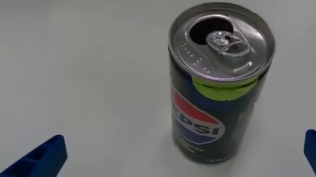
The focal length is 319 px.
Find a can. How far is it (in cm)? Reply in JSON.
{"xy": [220, 83], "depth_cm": 14.6}
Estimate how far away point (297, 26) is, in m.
0.313
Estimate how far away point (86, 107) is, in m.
0.251
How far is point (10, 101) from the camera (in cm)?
25.2
